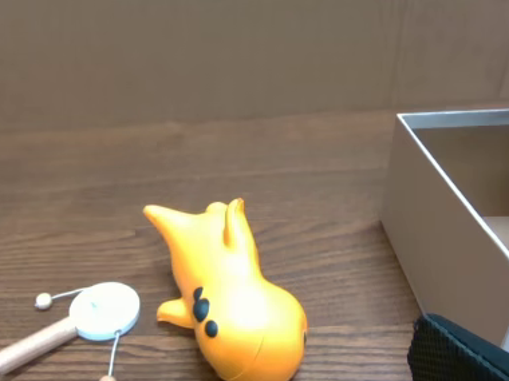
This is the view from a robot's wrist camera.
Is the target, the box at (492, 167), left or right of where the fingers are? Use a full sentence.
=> Relative to my fingers, the box at (492, 167) is on my right.
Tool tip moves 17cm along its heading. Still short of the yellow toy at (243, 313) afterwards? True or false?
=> false
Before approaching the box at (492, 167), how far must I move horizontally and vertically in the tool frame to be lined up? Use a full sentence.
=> To center the box at (492, 167) on the tool axis, the gripper moves 23.5cm to the right and 7.5cm down.
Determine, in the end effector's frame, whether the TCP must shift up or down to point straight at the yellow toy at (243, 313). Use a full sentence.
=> To aim directly at the yellow toy at (243, 313), the end effector must shift, in its own frame, down.
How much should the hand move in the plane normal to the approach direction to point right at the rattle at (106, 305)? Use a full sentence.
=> To line the gripper up with the rattle at (106, 305) in its own frame, it should move 6.8cm to the left and 14.9cm down.
